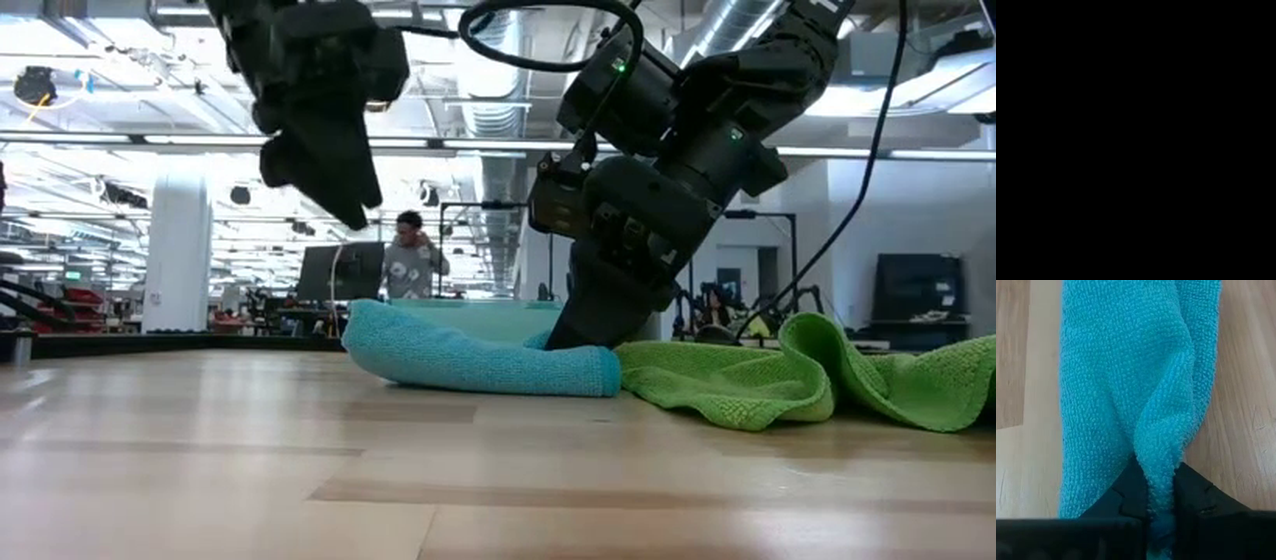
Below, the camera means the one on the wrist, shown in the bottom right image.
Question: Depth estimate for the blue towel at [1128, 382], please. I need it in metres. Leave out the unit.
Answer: 0.105

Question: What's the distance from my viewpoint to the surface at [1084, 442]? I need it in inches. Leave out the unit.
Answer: 4.0

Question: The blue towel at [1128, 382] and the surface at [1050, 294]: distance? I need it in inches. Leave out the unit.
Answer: 4.0

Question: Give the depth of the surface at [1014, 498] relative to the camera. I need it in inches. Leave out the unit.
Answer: 4.9

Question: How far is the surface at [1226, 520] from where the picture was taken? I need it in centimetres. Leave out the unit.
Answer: 5.3

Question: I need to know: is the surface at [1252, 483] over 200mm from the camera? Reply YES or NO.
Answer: NO

